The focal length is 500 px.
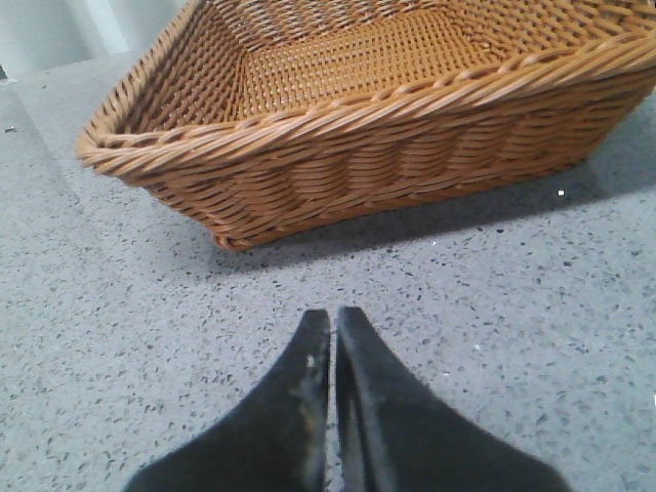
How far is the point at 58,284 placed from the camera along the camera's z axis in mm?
229

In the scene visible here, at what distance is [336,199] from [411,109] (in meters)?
0.058

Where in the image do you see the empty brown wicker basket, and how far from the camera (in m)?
(338, 154), 0.184 m

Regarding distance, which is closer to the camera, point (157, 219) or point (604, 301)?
point (604, 301)

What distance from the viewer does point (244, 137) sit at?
0.175 metres

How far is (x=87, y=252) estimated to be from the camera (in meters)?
0.249

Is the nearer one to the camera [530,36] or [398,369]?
[398,369]

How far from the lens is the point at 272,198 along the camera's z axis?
0.205 metres

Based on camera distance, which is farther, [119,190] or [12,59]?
[12,59]

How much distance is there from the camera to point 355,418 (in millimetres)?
74

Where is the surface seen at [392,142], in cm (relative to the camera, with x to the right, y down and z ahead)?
(2.3, -3.0, 18.1)

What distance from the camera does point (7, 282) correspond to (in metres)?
0.239

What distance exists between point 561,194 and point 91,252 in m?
0.217

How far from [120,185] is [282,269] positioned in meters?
0.142

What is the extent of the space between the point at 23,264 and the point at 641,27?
0.967 feet

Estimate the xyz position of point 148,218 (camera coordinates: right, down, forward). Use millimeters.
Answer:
(-93, -3, 261)

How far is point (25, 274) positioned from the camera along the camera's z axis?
0.794 ft

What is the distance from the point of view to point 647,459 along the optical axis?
12.4cm
